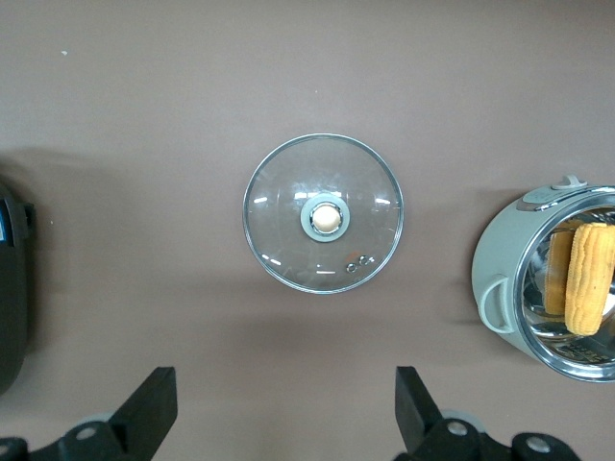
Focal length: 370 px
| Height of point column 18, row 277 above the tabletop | 50 millimetres |
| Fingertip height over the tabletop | 399 millimetres |
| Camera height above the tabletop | 556 millimetres |
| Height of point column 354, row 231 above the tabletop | 0 millimetres |
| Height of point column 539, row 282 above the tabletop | 48 millimetres |
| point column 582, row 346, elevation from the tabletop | 76 millimetres |
